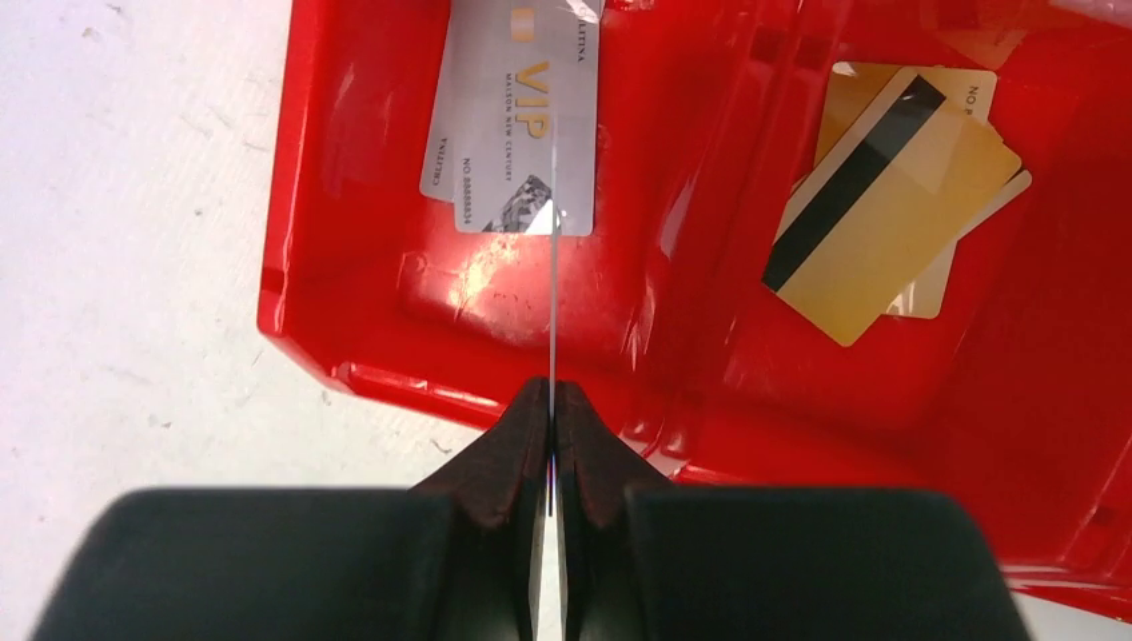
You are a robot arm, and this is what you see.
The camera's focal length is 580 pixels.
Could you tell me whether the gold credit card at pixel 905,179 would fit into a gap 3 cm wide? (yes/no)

No.

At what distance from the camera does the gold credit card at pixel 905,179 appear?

Approximately 20.5 cm.

